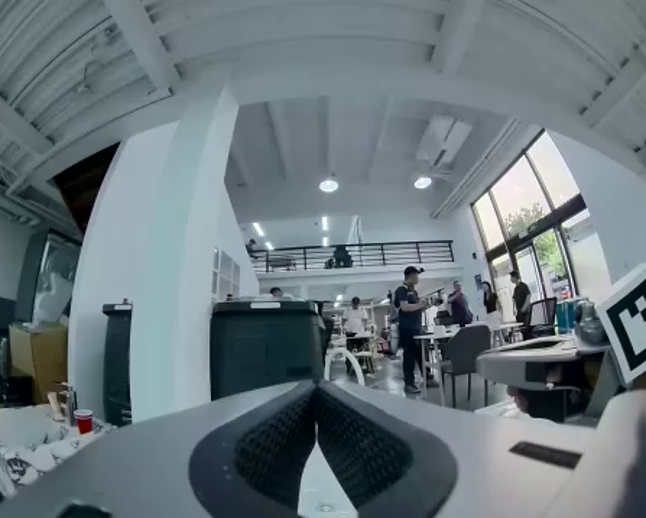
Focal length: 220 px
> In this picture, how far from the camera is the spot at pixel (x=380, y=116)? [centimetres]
It's about 479.2 cm away.
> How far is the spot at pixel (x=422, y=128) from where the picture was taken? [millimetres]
It's about 4958 mm away.
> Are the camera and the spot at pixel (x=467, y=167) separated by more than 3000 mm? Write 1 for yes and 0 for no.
1
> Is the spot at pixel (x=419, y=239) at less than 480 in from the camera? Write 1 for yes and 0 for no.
1
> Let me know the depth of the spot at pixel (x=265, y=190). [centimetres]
692.8 cm.
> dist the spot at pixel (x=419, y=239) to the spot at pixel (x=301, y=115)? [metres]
It comes to 5.049 m.
